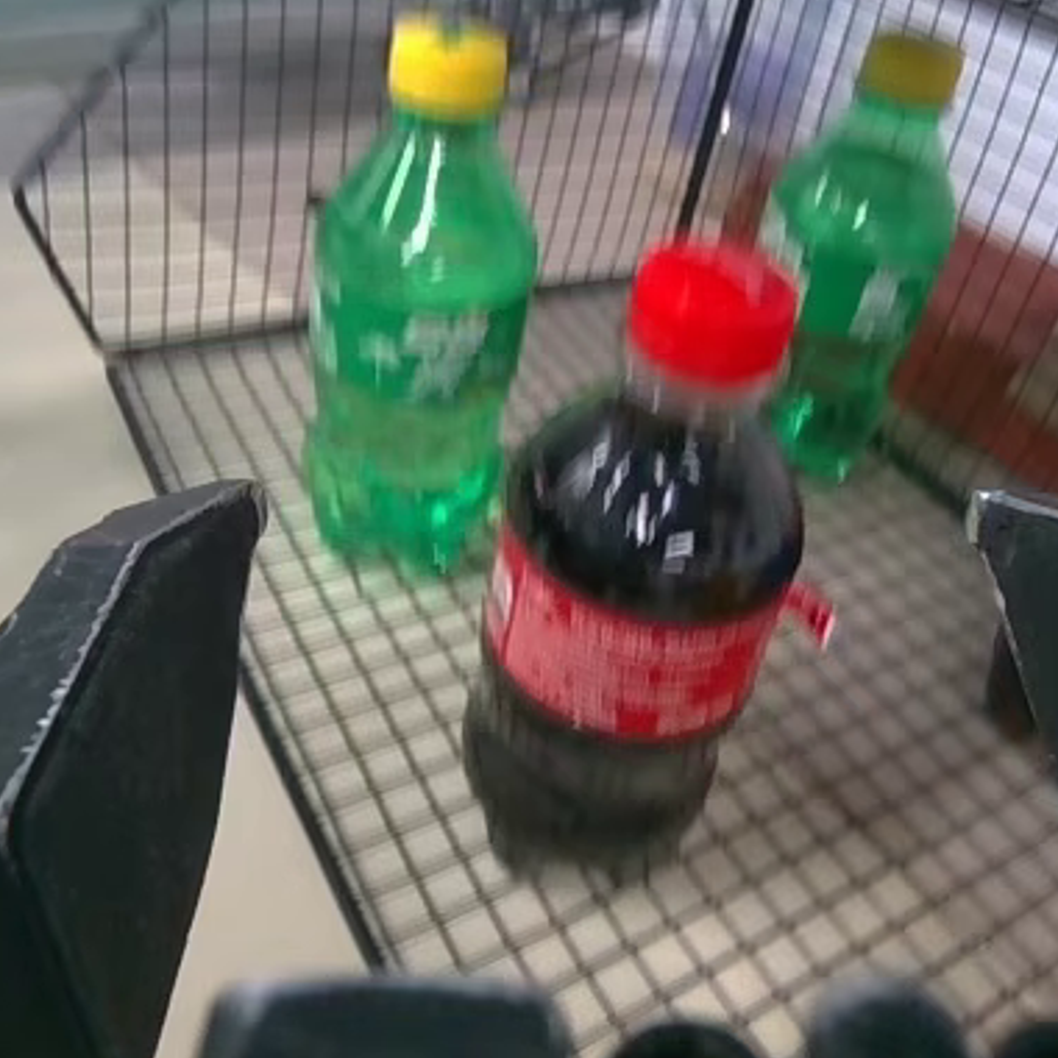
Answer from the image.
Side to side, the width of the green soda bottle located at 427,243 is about 5.6 centimetres.
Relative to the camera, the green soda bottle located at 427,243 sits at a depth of 27.7 centimetres.
